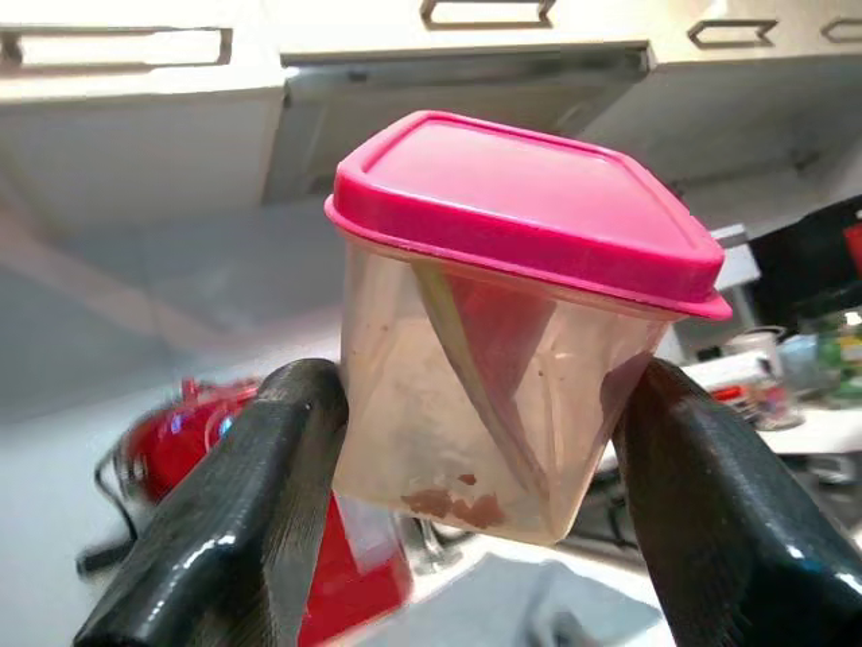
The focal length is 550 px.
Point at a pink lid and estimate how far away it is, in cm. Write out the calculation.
Location: (501, 198)
Edge pixels: (341, 162), (719, 247)
Span in the image = sqrt((719 - 341)^2 + (247 - 162)^2) = 387 px
Physical span ≈ 5.6 cm
Depth = focal length * physical span / span in the image = 550 * 5.6 / 387 = 8.0 cm
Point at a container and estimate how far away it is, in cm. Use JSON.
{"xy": [525, 266], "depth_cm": 7.3}
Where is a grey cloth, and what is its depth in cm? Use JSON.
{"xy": [504, 603], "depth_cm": 49.7}
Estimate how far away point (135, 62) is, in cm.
49.7
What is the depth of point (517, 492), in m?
0.109
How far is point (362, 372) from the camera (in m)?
0.097
